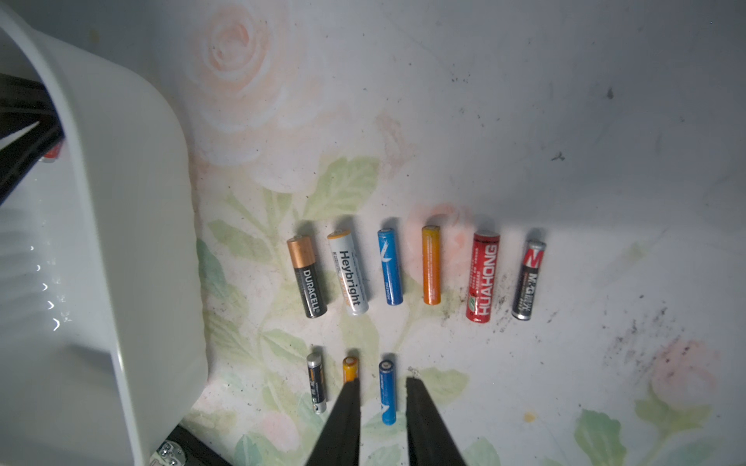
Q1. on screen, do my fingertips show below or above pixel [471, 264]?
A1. Below

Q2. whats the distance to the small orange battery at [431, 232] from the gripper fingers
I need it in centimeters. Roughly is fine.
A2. Around 8 centimetres

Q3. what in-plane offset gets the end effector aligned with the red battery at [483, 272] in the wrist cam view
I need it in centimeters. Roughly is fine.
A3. Right by 6 centimetres, up by 1 centimetre

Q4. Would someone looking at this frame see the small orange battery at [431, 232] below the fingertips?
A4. No

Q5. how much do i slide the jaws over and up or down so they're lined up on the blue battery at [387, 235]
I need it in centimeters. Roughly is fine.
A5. Right by 1 centimetre, up by 2 centimetres

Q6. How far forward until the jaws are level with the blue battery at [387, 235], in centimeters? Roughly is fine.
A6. Around 7 centimetres

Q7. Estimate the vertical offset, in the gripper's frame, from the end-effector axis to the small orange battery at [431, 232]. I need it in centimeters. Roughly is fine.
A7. Up by 3 centimetres

